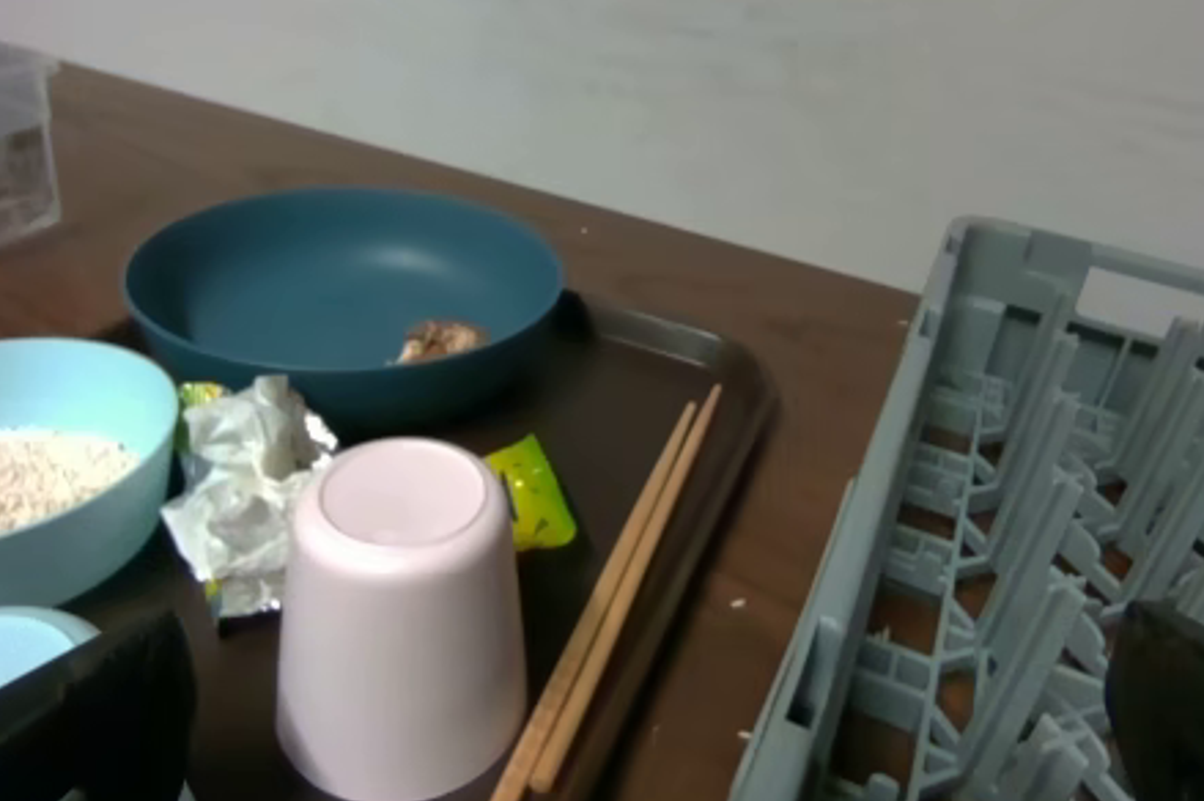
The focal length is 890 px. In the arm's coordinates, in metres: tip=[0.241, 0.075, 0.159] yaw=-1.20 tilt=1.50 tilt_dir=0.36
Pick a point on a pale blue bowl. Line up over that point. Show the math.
Pale blue bowl: at (53, 382)
Going straight down, the gripper lands: below the picture
Error right in the picture ≈ -0.222 m
Error up in the picture ≈ 0.224 m
Picture right, in the arm's axes = (cos(yaw), sin(yaw)) = (cos(-1.20), sin(-1.20)) = (0.362, -0.932)
Picture up, in the arm's axes = (-sin(yaw), cos(yaw)) = (0.932, 0.362)
Move = error right × picture right + error up × picture up = -0.222 × (0.362, -0.932) + 0.224 × (0.932, 0.362) = (0.128, 0.288) m
Target = tip + move = (0.241, 0.075) + (0.128, 0.288) = (0.369, 0.363) m
Length of the move = √(0.128² + 0.288²) = 0.315 m
Lined up to begin with (within 0.02 m)? 0.315 ≥ 0.02, so no
